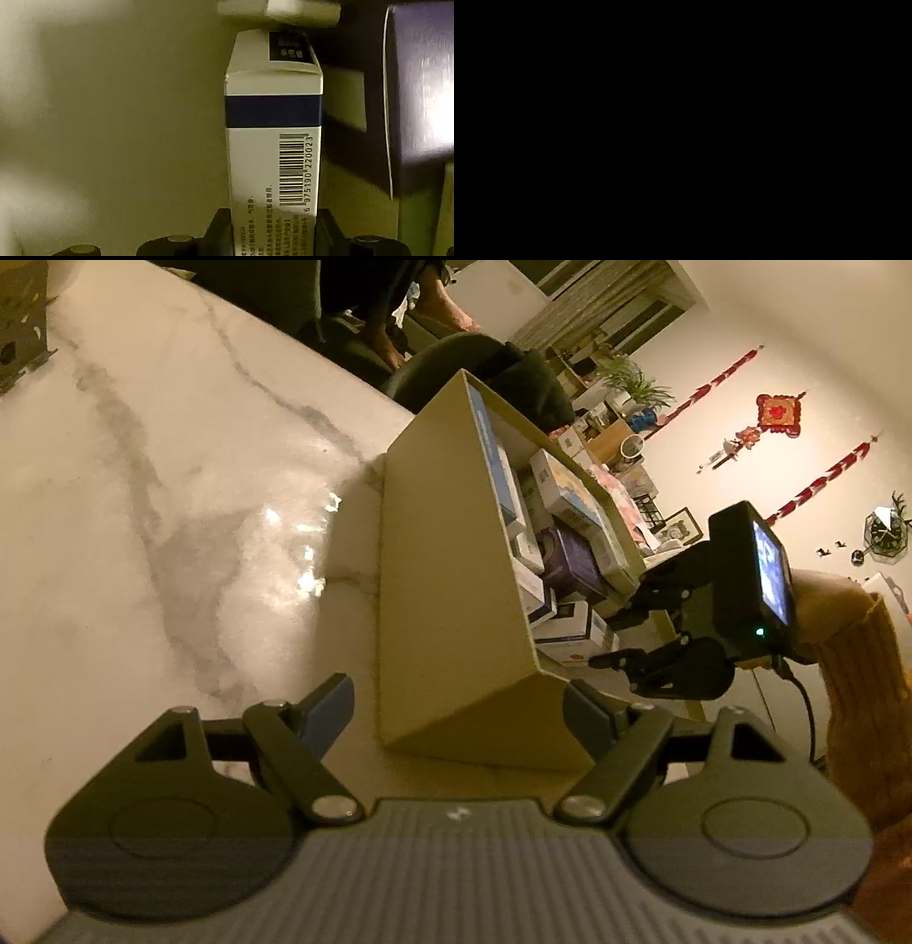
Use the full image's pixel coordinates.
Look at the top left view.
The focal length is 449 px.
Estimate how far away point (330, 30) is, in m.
0.150
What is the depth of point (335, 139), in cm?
16.2
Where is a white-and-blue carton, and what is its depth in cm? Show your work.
Position in the image: (272, 157)
Edge pixels: (228, 162), (319, 162)
Apparent span = 319 - 228 = 91 px
Physical span ≈ 2.5 cm
Distance = focal length · physical span / apparent span = 449 · 2.5 / 91 = 12.3 cm
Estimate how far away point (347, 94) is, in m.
0.148
